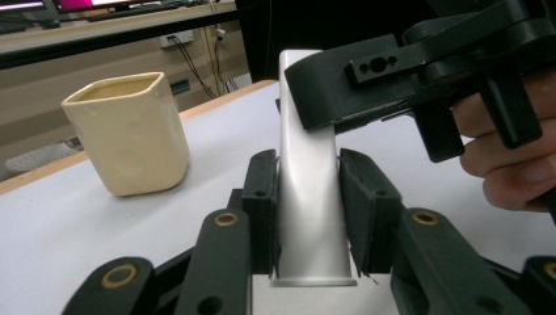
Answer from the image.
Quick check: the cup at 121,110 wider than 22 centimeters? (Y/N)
N.
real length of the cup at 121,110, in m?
0.136
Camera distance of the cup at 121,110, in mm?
248
